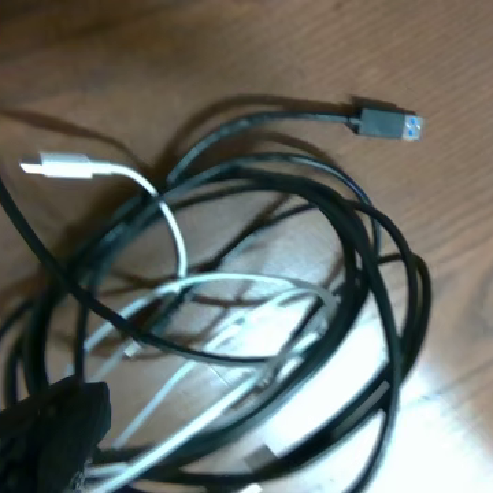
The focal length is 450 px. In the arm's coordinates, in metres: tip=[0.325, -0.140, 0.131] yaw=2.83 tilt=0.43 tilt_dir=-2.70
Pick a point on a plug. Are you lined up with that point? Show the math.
Plug: at (388, 123)
Spot straight below the gripper: (221, 269)
Gap right in the picture ≈ 0.086 m
Gap up in the picture ≈ 0.075 m
Picture right, in the arm's axes = (cos(yaw), sin(yaw)) = (cos(2.83), sin(2.83)) = (-0.952, 0.307)
Picture up, in the arm's axes = (-sin(yaw), cos(yaw)) = (-0.307, -0.952)
Move = gap right * picture right + gap up * picture up = 0.086 * (-0.952, 0.307) + 0.075 * (-0.307, -0.952) = (-0.105, -0.045) m
New position = tip + move = (0.325, -0.140) + (-0.105, -0.045) = (0.220, -0.185) m
Length of the move = sqrt((-0.105)^2 + (-0.045)^2) = 0.114 m
Lined up (within 0.02 m)? 0.114 >= 0.02, so no
